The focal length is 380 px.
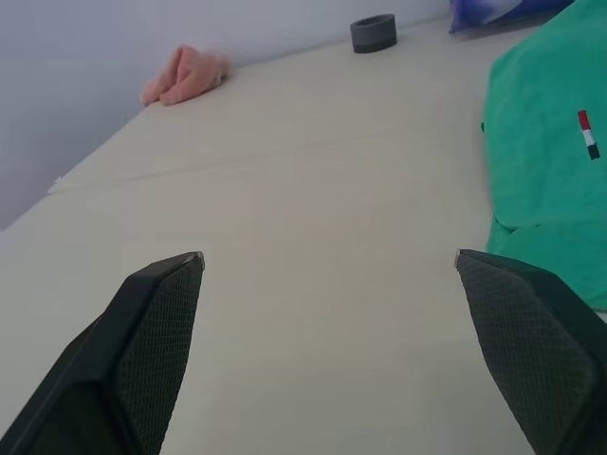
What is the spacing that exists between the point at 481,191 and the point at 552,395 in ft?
0.547

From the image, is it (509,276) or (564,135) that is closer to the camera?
(509,276)

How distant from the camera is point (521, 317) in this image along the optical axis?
0.072 metres

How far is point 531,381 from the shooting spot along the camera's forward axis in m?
0.070

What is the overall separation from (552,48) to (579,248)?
0.460 ft

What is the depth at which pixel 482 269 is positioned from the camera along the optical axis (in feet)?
0.288

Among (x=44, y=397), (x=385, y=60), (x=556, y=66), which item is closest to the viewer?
(x=44, y=397)

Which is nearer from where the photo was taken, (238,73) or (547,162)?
(547,162)

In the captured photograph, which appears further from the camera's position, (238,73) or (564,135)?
(238,73)

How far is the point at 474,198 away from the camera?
209mm

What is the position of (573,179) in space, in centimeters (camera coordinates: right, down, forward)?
(13.0, -2.4, 17.9)

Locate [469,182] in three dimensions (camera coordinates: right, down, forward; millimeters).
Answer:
(98, -28, 222)

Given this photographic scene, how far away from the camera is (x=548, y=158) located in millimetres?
192

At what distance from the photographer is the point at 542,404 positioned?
0.067 m

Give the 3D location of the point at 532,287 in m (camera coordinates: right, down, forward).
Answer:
(0.043, 0.011, 0.070)

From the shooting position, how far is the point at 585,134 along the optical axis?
0.187 meters

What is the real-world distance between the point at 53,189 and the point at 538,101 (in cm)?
46.8

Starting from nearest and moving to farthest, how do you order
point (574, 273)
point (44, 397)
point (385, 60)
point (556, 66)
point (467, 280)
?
1. point (44, 397)
2. point (467, 280)
3. point (574, 273)
4. point (556, 66)
5. point (385, 60)

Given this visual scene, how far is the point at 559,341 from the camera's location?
6.2 centimetres

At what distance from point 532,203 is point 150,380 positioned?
0.612 feet

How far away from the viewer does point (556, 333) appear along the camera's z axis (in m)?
0.063

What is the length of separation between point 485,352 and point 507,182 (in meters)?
0.141

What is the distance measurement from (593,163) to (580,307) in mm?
151
